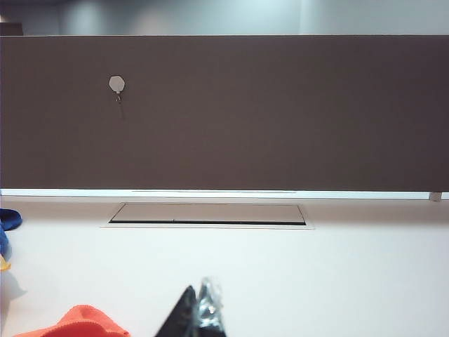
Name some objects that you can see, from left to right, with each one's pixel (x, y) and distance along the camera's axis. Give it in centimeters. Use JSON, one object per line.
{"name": "blue object", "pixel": [3, 239], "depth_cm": 49.1}
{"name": "blue object", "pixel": [10, 219], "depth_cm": 59.8}

